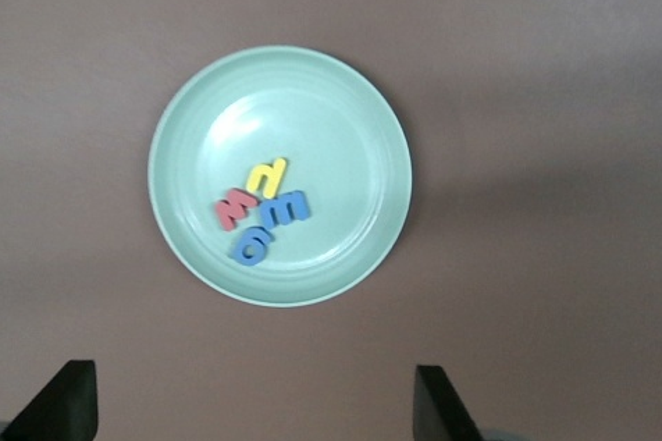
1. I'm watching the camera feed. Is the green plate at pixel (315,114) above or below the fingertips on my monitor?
Above
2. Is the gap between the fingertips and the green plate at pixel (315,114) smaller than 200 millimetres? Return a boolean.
False
